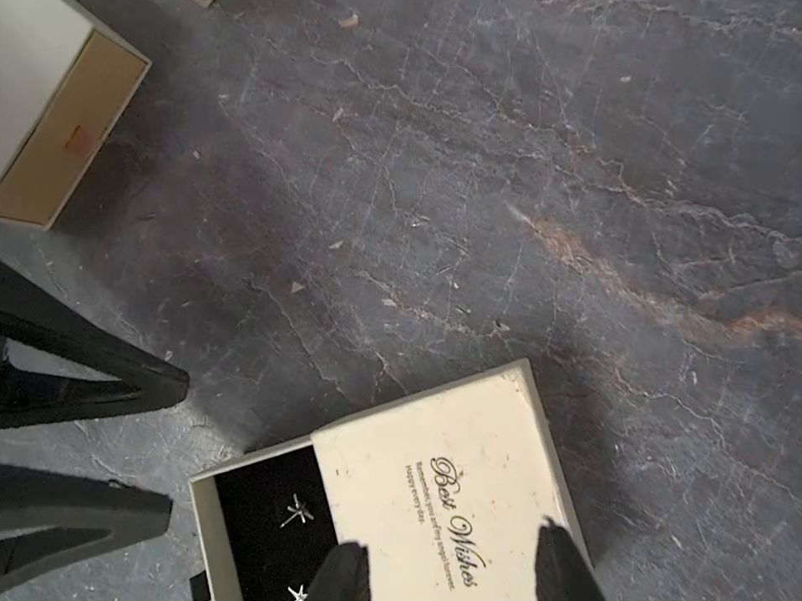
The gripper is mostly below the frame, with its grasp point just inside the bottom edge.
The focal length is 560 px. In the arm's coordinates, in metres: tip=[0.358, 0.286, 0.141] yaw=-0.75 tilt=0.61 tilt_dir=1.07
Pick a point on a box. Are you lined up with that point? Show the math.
Box: at (431, 477)
Spot straight below the gripper: (496, 471)
Error right in the image ≈ -0.022 m
Error up in the image ≈ -0.003 m
Image right, in the arm's axes = (cos(yaw), sin(yaw)) = (cos(-0.75), sin(-0.75)) = (0.732, -0.682)
Image up, in the arm's axes = (-sin(yaw), cos(yaw)) = (0.682, 0.732)
Move = error right × image right + error up × image up = -0.022 × (0.732, -0.682) + (-0.003) × (0.682, 0.732) = (-0.018, 0.013) m
New position = tip + move = (0.358, 0.286) + (-0.018, 0.013) = (0.340, 0.299) m
Distance to move = √((-0.018)² + 0.013²) = 0.022 m
Lined up (within 0.02 m)? 0.022 ≥ 0.02, so no
